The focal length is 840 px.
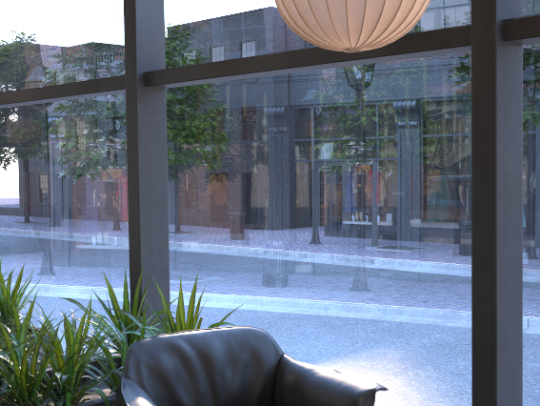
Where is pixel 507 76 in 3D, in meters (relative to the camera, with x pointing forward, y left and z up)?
(3.11, -0.86, 0.46)

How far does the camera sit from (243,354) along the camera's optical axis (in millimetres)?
3674

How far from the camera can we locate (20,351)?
11.5ft

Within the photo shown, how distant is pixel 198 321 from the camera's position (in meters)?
4.12

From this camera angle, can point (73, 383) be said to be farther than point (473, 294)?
Yes

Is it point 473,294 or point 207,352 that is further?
point 207,352

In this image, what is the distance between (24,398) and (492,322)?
6.07ft

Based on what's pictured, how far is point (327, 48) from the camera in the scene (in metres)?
2.39

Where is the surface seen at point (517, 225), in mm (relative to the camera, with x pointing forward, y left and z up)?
(3192, -923, -84)

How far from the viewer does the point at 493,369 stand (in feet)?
10.2

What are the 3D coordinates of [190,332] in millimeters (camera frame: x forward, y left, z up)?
(3629, 346, -557)

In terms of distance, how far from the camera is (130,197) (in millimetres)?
4532

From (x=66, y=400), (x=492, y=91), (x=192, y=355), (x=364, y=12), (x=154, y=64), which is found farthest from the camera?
(x=154, y=64)

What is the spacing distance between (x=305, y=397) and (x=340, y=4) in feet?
6.06

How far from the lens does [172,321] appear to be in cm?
399

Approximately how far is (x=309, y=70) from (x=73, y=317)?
5.77 ft

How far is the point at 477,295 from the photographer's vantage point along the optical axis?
124 inches

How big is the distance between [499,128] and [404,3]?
1.01 m

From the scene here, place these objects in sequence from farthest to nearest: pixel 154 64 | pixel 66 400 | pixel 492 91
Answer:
pixel 154 64
pixel 66 400
pixel 492 91

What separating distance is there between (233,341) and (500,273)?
3.93 feet

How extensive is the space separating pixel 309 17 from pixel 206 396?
1881mm

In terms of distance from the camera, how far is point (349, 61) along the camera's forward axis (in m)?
3.57
